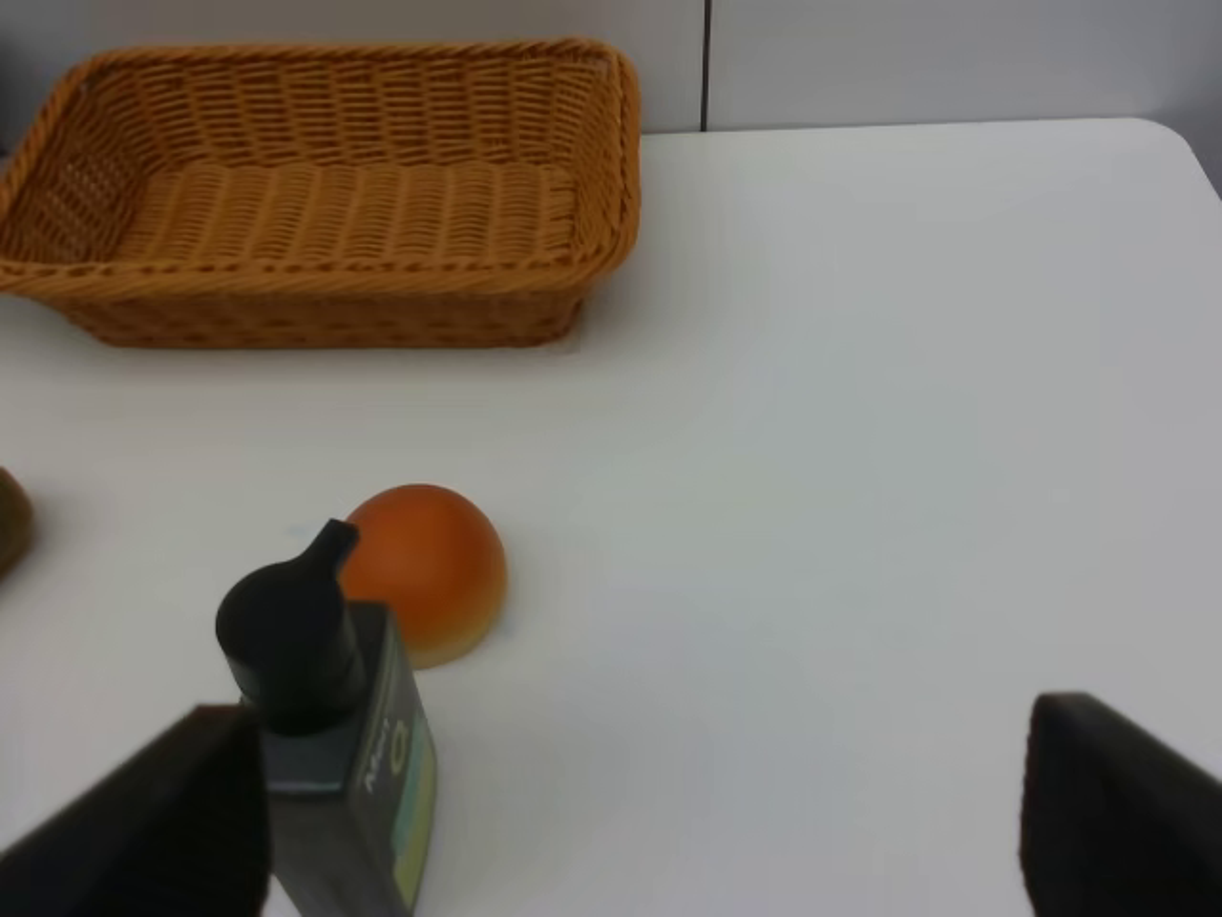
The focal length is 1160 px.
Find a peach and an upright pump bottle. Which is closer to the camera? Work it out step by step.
Peach: pixel (424, 568), depth ≈ 40.7 cm
Upright pump bottle: pixel (344, 765), depth ≈ 29.1 cm
Depths: 29.1 < 40.7
Closer: upright pump bottle
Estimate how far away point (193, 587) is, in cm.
45.8
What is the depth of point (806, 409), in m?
0.52
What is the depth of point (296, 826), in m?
0.30
